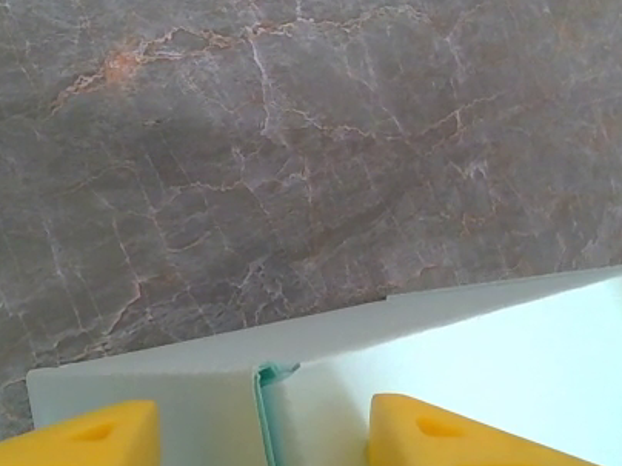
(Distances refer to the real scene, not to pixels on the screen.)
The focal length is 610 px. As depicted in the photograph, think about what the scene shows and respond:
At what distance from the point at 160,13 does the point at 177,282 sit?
97 mm

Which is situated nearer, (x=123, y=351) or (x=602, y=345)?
(x=602, y=345)

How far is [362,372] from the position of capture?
10.0 centimetres

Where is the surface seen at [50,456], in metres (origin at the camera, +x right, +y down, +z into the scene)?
(-0.031, 0.027, 0.071)

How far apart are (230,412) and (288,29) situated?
7.79 inches

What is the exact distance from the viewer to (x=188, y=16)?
0.22 metres

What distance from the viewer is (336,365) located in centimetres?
9.6

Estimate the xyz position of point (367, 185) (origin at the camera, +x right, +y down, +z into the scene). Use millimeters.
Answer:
(24, -21, 271)

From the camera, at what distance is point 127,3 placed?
0.659 ft

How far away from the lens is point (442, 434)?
8.3 cm

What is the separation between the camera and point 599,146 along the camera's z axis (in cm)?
45.7

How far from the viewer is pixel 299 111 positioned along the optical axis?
250 mm

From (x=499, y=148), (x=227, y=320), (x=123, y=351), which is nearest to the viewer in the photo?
(x=123, y=351)

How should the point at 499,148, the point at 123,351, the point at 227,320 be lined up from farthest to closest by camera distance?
1. the point at 499,148
2. the point at 227,320
3. the point at 123,351

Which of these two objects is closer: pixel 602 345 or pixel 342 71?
pixel 602 345

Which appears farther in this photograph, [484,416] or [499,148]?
[499,148]

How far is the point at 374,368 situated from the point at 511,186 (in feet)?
0.92

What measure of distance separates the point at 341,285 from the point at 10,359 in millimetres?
131

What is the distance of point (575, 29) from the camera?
469 mm

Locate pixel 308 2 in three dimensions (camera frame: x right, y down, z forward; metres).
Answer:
(-0.001, -0.103, 0.266)

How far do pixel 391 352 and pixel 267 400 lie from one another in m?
0.03

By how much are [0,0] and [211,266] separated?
0.11 meters

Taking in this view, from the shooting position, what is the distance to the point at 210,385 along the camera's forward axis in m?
0.09
